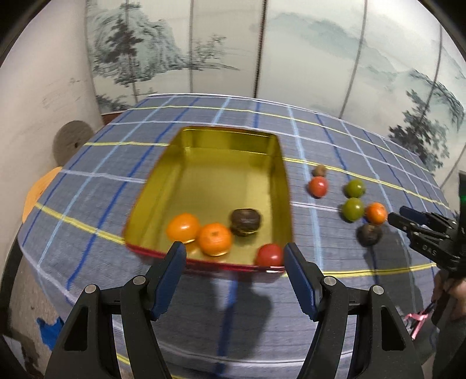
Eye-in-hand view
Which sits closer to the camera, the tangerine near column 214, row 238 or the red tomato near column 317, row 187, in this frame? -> the tangerine
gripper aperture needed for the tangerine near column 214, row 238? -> 1.5 in
